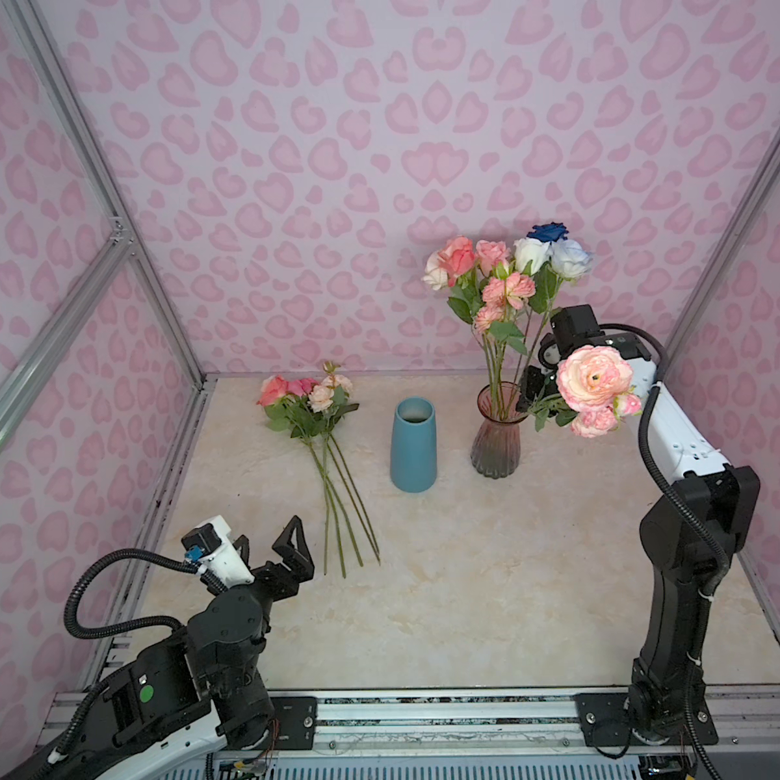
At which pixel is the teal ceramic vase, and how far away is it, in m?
(413, 450), 0.933 m
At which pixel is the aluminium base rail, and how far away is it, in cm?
(303, 734), 73.4 cm
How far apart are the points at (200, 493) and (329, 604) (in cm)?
37.4
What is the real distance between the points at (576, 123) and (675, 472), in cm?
64.2
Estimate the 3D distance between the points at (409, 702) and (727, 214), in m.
1.071
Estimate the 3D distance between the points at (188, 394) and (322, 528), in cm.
57.2
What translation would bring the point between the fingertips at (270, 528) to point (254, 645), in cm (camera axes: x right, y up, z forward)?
3.5, -8.0, -18.7
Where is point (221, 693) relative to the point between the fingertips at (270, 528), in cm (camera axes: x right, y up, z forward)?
-5.2, -20.9, -4.9
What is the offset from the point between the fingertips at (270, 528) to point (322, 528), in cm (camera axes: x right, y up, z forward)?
3.2, -5.9, 24.8
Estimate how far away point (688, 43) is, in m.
0.755
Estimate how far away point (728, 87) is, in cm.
78.9
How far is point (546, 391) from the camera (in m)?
0.790
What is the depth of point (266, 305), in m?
1.109
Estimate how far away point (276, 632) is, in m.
0.842
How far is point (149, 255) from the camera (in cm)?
100.1
